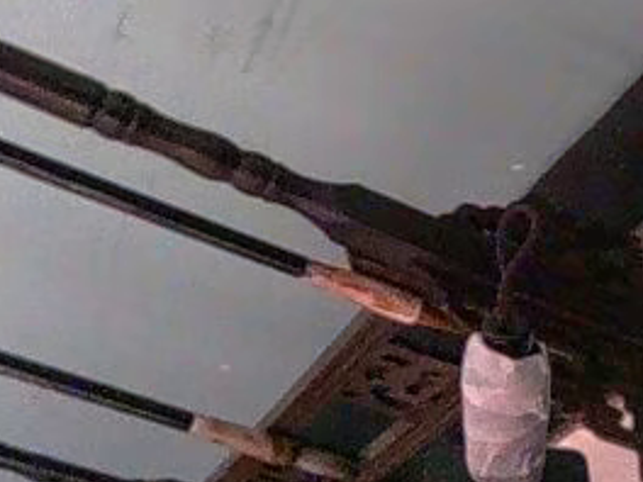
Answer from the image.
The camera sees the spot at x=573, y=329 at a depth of 30 cm.
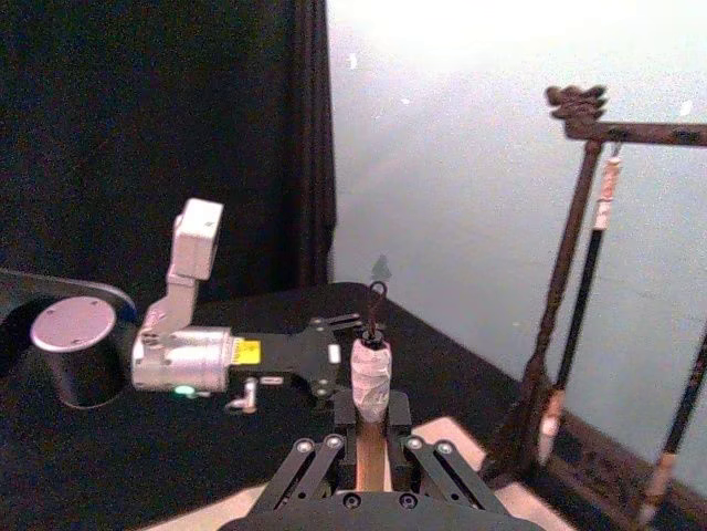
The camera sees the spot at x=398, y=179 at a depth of 78 cm.
